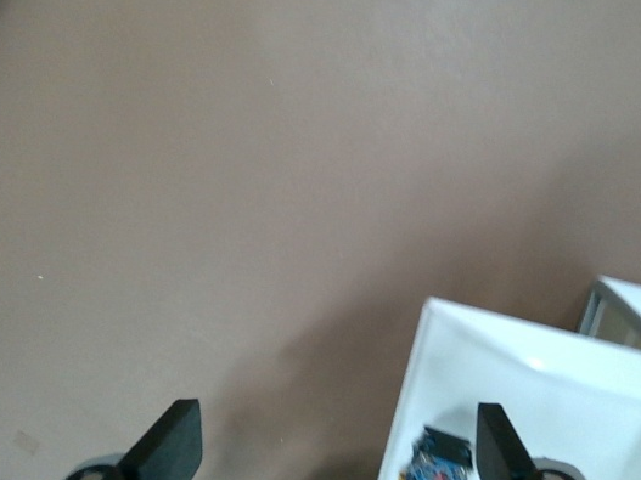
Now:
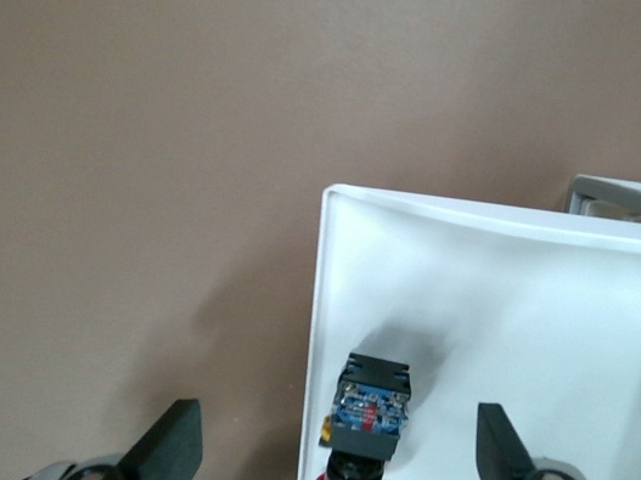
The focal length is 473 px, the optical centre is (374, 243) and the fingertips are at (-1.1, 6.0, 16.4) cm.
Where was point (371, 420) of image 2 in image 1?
out of view
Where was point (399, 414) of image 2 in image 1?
out of view
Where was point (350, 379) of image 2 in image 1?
[427, 451]
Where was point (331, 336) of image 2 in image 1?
[412, 411]
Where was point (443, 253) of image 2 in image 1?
[503, 364]
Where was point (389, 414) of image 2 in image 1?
out of view
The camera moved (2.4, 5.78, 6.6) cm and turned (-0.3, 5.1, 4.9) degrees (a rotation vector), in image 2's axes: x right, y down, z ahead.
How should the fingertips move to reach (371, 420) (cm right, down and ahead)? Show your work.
In image 1: out of view, so can't triangulate
Depth ≈ 21.2 cm
Right of the camera = (x - centre x) · depth / focal length = (371 - 374) · 21.2 / 473 = -0.1 cm
Down from the camera = (y - centre y) · depth / focal length = (420 - 243) · 21.2 / 473 = 7.9 cm
From the fingertips = (right, down, depth) - fingertips = (-0.1, 7.9, 21.2) - (-1.1, 6.0, 16.4) = (1.0, 1.9, 4.8) cm
Between the fingers? no
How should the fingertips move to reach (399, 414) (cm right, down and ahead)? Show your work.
In image 1: out of view, so can't triangulate
Depth ≈ 21.3 cm
Right of the camera = (x - centre x) · depth / focal length = (399 - 374) · 21.3 / 473 = 1.1 cm
Down from the camera = (y - centre y) · depth / focal length = (414 - 243) · 21.3 / 473 = 7.7 cm
From the fingertips = (right, down, depth) - fingertips = (1.1, 7.7, 21.3) - (-1.1, 6.0, 16.4) = (2.2, 1.7, 4.9) cm
Between the fingers? no
